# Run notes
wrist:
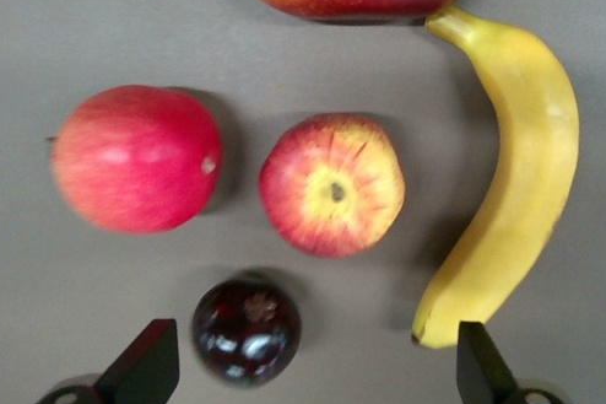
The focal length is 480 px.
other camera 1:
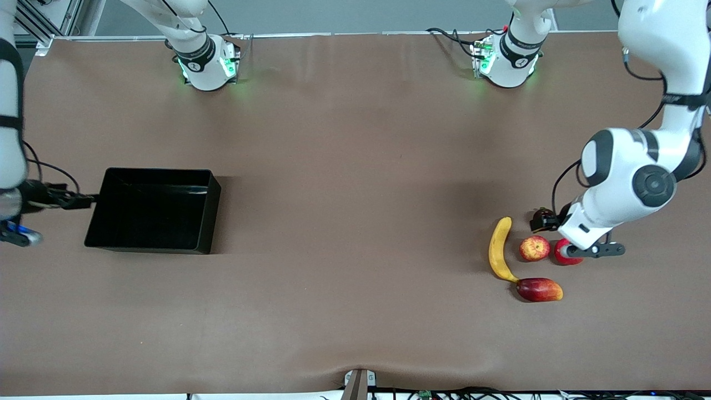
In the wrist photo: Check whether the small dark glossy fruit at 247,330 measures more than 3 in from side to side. no
